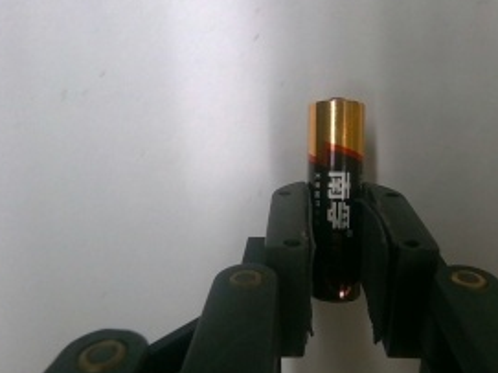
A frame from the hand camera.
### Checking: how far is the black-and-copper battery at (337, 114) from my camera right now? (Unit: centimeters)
8.1

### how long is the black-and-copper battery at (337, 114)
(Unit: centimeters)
4.2

